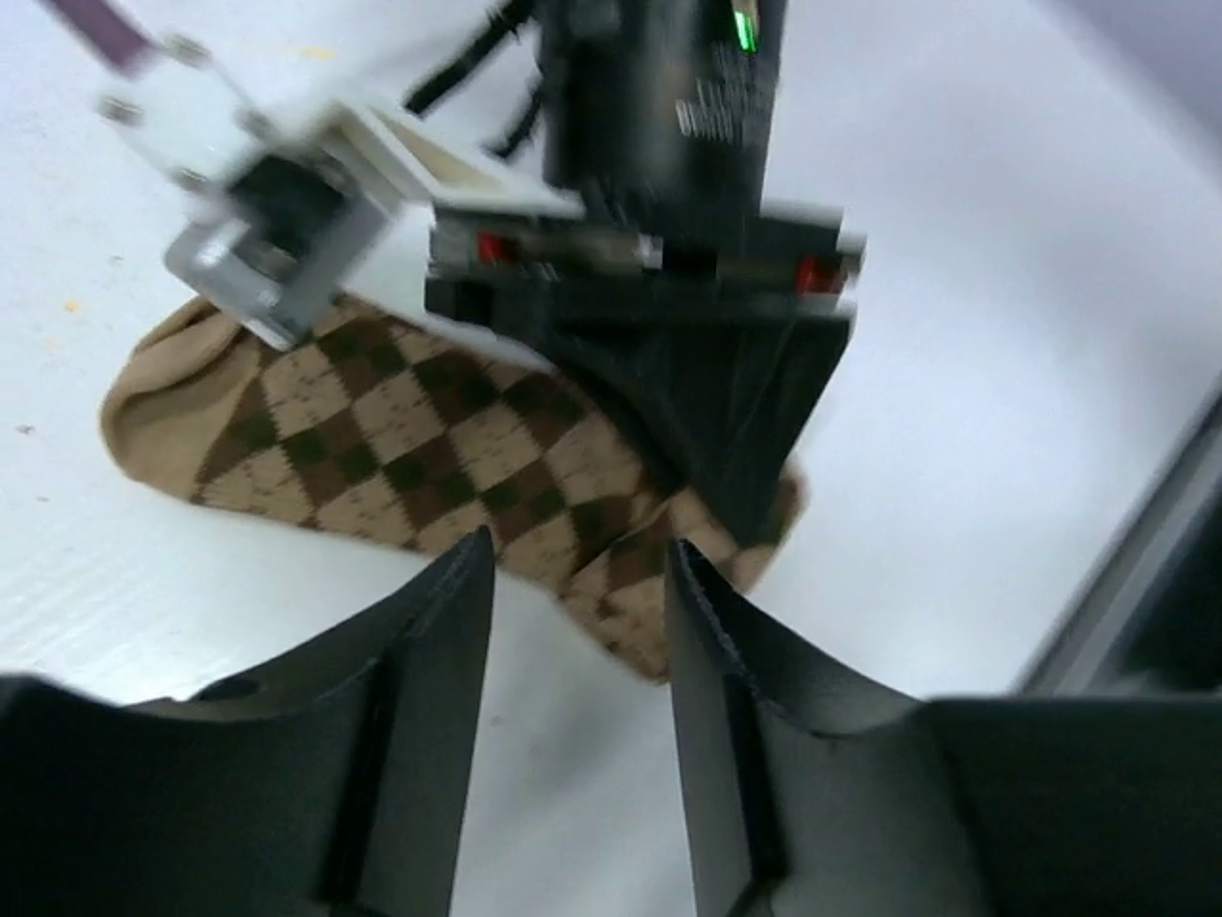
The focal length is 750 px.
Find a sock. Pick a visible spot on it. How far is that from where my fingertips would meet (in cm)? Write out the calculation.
Where the fingertips would meet: at (578, 552), depth ~ 14.9 cm
Sock: at (388, 434), depth ~ 24.5 cm
Forward = object depth - fingertip depth = 24.5 - 14.9 = 9.6 cm
Right of the fingertips ~ -6.6 cm
Down from the fingertips ~ -2.7 cm
Straight-line distance = sqrt(forward**2 + right**2 + down**2) = sqrt(9.6**2 + (-6.6)**2 + (-2.7)**2) = 12.0 cm
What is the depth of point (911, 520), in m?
0.302
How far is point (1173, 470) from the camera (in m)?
0.357
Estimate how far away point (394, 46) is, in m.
0.315
